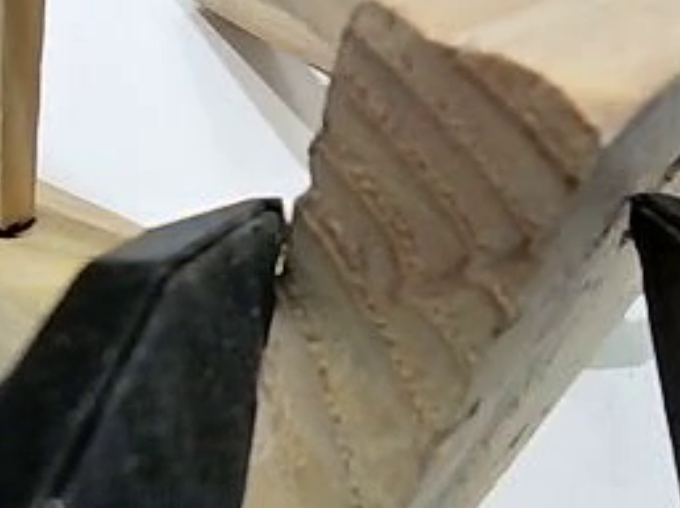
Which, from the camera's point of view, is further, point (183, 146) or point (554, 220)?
point (183, 146)

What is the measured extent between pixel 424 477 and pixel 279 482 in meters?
0.024

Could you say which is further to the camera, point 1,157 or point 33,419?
point 1,157

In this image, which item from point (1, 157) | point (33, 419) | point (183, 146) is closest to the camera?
point (33, 419)

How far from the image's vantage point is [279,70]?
340mm

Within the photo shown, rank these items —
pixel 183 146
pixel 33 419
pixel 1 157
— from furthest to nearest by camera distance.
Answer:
pixel 183 146 → pixel 1 157 → pixel 33 419

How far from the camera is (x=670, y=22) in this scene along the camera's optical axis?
7.7cm

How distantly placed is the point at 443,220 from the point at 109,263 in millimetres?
30

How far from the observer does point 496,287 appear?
7.5cm

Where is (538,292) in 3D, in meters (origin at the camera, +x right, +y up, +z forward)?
(0.019, -0.004, 0.077)

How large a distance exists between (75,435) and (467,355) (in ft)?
0.117

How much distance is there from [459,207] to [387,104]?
0.039 ft

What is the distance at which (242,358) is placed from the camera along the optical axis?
0.090 meters

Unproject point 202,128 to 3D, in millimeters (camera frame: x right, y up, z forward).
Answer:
(-49, 47, 306)

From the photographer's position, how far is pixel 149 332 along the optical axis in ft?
0.230

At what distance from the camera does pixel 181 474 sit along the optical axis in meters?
0.074

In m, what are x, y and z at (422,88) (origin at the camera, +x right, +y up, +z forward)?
(0.007, 0.015, 0.072)

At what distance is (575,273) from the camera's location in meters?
0.087

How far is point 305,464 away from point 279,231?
29 millimetres

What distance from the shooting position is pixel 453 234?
0.076 metres

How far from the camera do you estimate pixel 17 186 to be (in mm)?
202

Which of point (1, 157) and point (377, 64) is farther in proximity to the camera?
point (1, 157)
